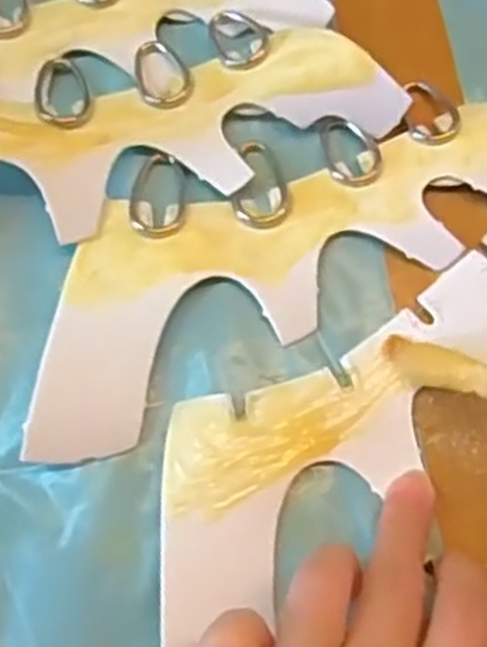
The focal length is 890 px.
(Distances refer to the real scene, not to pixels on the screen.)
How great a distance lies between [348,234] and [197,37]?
3.83 inches

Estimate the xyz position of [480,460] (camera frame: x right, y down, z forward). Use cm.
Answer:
(7.9, 4.5, 29.4)

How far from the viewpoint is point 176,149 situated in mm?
318

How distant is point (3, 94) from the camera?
32.1 centimetres

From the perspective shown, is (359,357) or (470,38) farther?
(470,38)

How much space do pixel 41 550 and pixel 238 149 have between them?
0.500 feet

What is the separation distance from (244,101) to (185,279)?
0.07m

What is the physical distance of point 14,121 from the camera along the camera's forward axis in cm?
31.1

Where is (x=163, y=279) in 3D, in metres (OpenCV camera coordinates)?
(-0.027, -0.016, 0.306)

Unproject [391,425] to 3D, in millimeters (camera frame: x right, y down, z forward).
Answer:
(50, 34, 296)

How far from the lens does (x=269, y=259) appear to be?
1.014 ft

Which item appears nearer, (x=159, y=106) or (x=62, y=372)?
(x=62, y=372)

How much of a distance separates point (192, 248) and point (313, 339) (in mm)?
53

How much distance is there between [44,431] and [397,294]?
12.8 centimetres

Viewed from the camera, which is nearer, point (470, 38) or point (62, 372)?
point (62, 372)

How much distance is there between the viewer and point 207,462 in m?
0.29

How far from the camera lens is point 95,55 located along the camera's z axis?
1.086 ft

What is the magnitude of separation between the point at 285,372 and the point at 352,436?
3.2cm

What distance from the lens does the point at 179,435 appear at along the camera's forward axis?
0.961 ft

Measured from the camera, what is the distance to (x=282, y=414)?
0.962 feet

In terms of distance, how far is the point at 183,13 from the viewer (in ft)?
1.09
